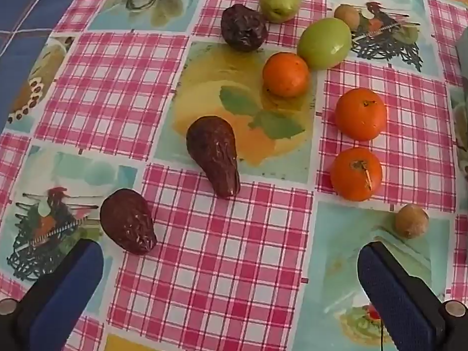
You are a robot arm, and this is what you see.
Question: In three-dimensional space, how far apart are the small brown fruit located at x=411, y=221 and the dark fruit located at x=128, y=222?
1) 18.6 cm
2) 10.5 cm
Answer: 1

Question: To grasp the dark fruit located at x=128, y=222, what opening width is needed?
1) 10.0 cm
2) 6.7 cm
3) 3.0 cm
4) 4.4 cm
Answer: 4

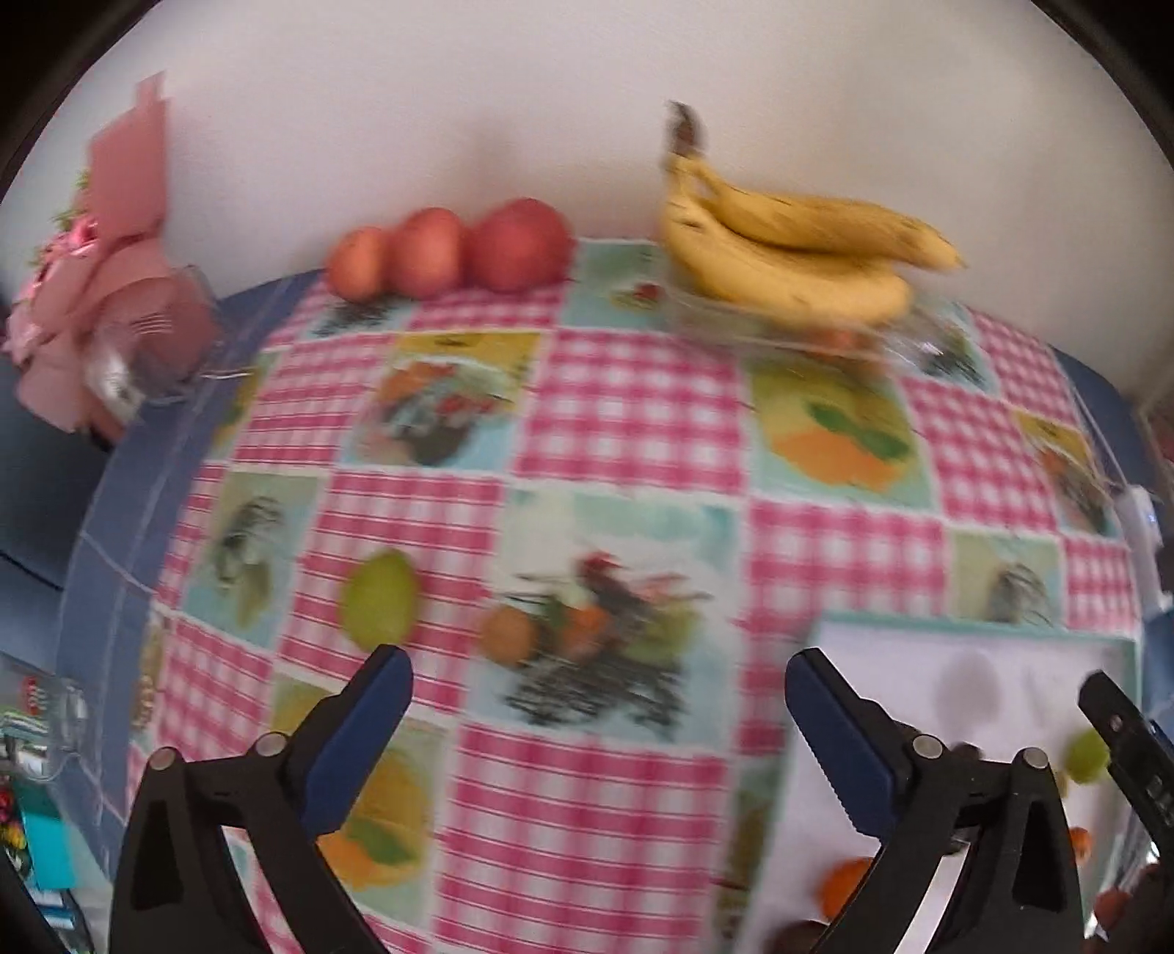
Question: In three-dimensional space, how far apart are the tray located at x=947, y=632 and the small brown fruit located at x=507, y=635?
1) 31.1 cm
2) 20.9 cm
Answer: 2

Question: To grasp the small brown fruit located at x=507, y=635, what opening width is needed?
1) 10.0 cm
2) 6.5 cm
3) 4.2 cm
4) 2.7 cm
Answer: 4

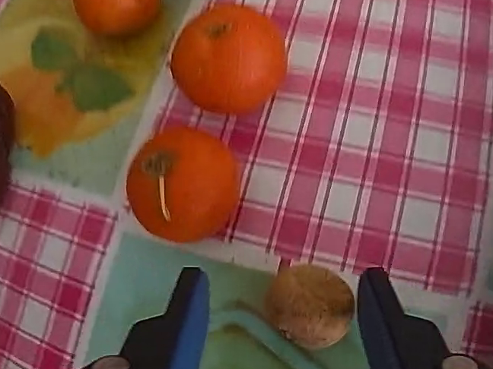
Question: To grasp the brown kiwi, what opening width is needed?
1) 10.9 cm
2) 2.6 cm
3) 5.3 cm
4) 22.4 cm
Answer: 2

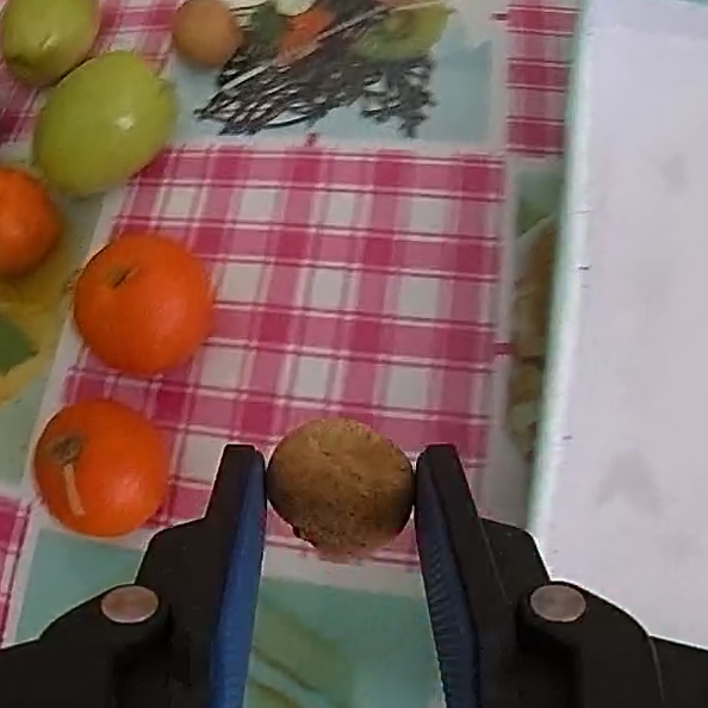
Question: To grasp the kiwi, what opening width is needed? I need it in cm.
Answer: 2.5 cm

